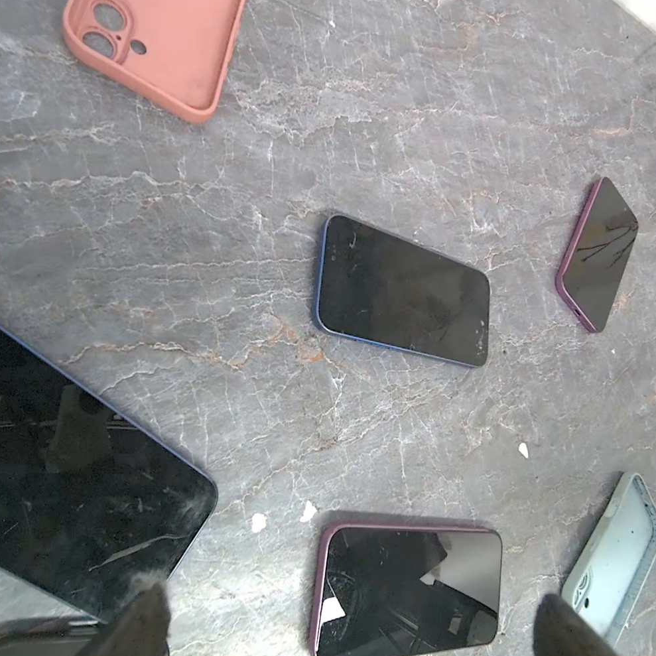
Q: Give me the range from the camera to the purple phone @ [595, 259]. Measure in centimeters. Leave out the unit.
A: 42.5
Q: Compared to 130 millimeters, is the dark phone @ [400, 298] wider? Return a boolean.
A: False
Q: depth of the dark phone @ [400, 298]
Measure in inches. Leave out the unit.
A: 11.6
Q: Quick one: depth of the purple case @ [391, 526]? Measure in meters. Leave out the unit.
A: 0.272
